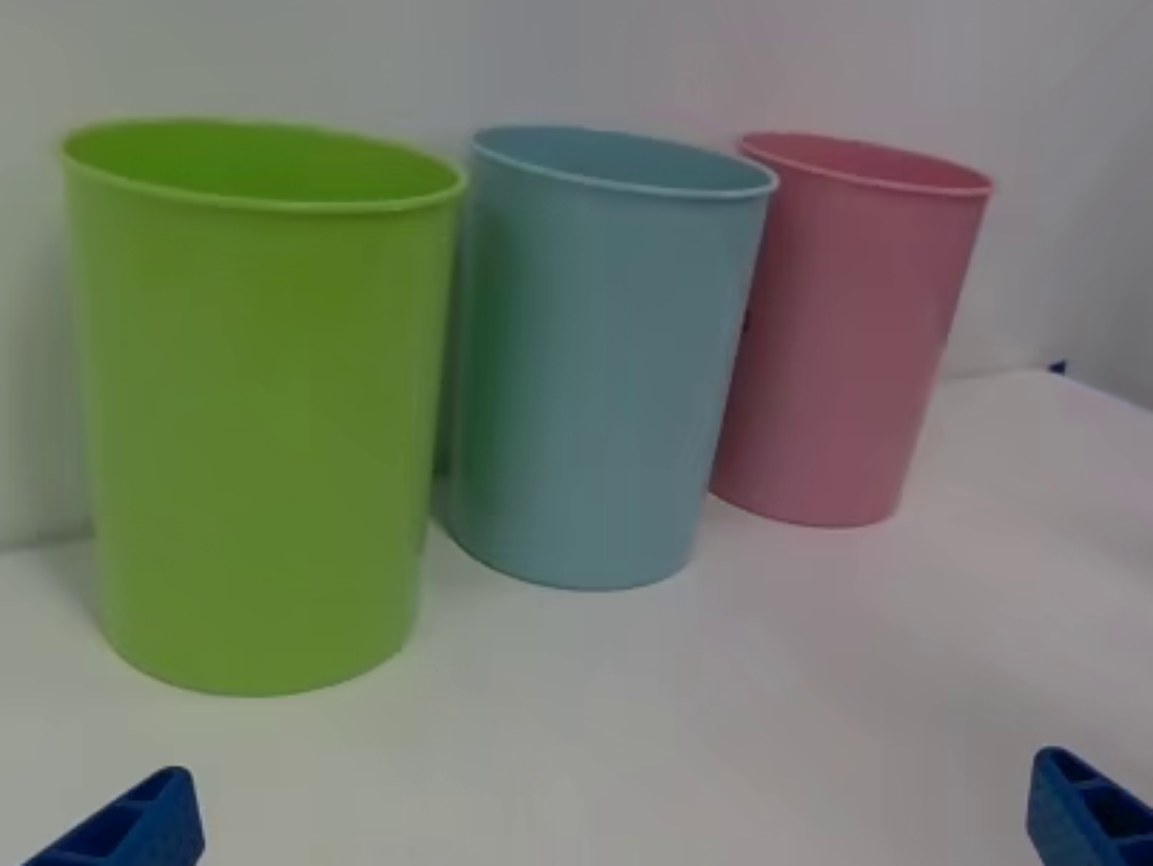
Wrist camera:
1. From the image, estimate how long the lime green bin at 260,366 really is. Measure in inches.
10.1 inches
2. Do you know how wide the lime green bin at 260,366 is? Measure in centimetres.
13.6 centimetres
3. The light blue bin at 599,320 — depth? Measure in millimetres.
523 millimetres
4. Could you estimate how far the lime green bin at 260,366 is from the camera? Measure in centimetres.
41.6 centimetres
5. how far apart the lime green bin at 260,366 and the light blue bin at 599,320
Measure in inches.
6.6 inches
